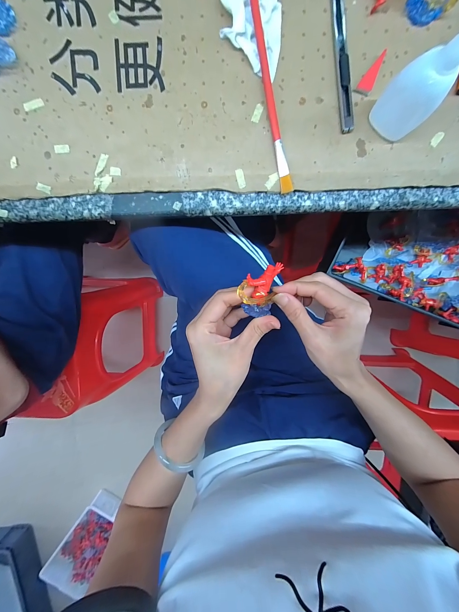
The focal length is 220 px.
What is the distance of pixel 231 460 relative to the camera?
0.316m

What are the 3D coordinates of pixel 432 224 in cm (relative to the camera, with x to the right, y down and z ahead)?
(43.0, -17.2, 47.1)

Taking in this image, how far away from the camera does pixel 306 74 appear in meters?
0.224

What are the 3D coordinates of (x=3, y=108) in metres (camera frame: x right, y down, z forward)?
(-0.237, -0.207, 0.232)

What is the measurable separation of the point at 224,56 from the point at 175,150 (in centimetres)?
10.2

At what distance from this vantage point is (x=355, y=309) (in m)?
0.196

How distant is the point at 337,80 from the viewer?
22.2cm

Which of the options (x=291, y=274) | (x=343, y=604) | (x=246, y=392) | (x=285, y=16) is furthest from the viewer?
(x=291, y=274)

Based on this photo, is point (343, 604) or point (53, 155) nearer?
point (343, 604)

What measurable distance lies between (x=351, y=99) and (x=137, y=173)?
0.231 m

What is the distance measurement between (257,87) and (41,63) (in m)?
0.223

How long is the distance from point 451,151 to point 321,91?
14.9 centimetres

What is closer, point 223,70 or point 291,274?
point 223,70

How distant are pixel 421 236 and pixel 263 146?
448 millimetres

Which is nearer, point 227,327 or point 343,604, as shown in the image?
point 343,604

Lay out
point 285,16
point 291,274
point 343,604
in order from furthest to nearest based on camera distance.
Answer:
point 291,274 → point 285,16 → point 343,604

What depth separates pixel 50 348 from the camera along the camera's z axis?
0.431 metres

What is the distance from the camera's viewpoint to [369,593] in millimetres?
141

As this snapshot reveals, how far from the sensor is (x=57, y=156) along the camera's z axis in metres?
0.241

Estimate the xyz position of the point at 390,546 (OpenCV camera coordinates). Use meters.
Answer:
(0.119, 0.178, 0.164)

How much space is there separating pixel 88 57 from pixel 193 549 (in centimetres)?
49.4

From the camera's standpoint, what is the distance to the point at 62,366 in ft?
1.622

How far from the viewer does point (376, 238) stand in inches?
18.83
